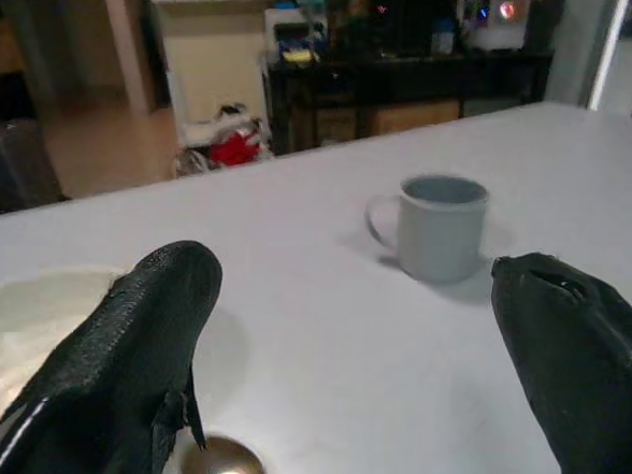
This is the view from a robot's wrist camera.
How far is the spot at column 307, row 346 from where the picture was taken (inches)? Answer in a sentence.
The distance between the lens and the spot at column 307, row 346 is 13.3 inches.
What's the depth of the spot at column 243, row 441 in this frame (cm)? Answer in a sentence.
The range from the camera to the spot at column 243, row 441 is 26.5 centimetres.
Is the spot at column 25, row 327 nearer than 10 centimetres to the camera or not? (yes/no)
no
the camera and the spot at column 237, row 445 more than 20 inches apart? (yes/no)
no
